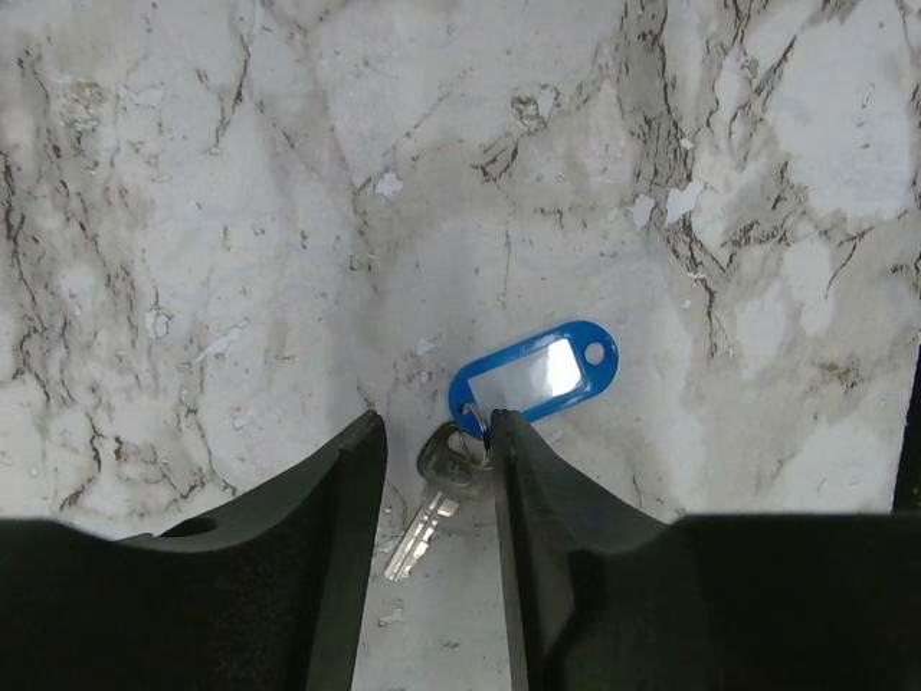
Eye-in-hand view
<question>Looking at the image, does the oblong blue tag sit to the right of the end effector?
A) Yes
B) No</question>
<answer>A) Yes</answer>
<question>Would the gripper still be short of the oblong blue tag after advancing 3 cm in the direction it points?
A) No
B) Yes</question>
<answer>A) No</answer>
